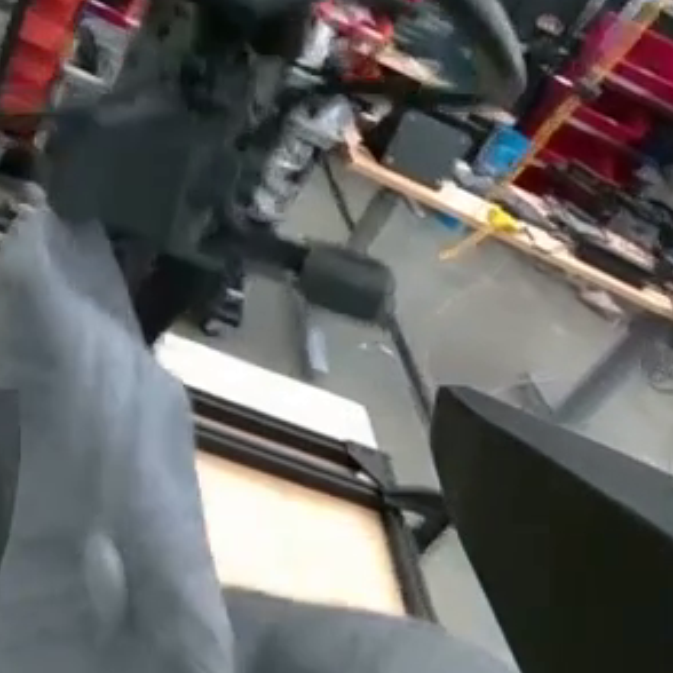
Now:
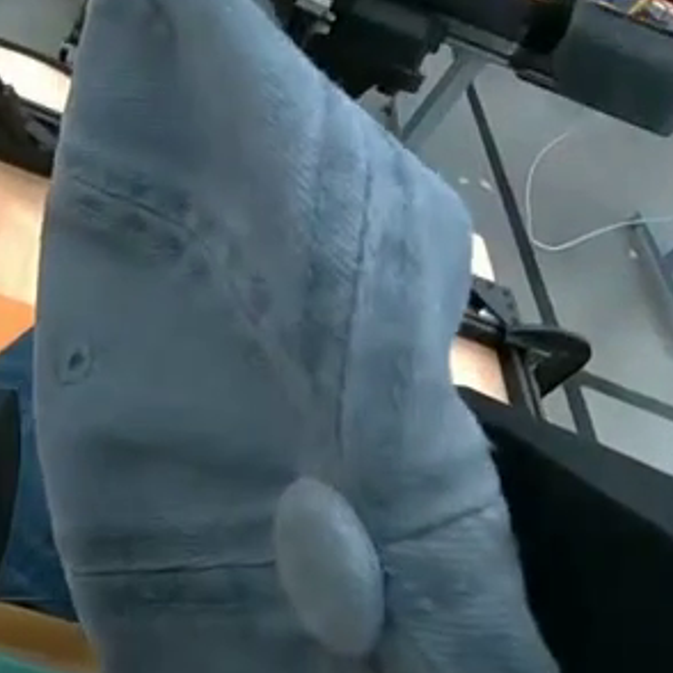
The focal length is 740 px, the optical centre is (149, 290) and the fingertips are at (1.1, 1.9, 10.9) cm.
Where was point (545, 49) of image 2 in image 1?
[298, 274]
